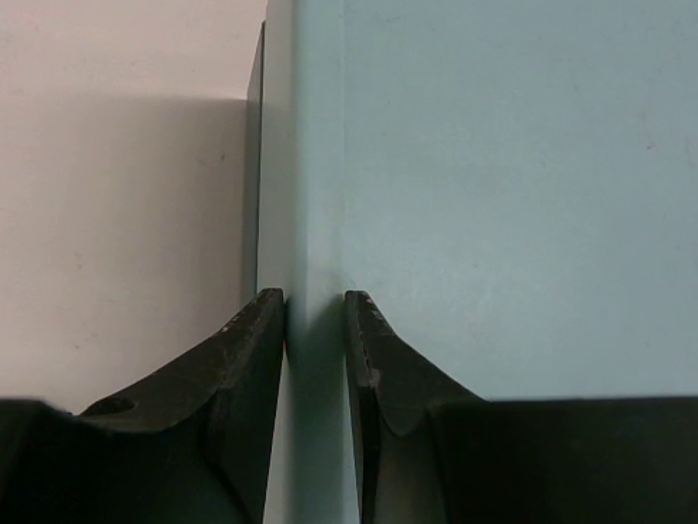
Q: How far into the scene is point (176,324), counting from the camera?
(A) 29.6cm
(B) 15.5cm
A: A
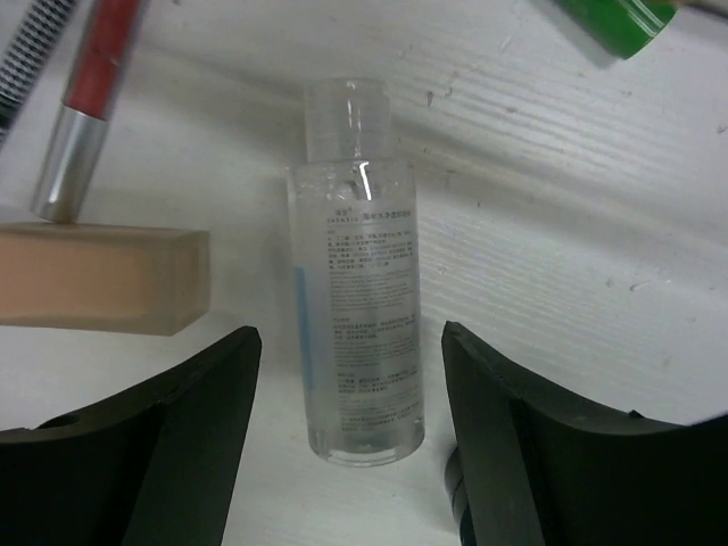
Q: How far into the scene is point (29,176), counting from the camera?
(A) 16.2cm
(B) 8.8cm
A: A
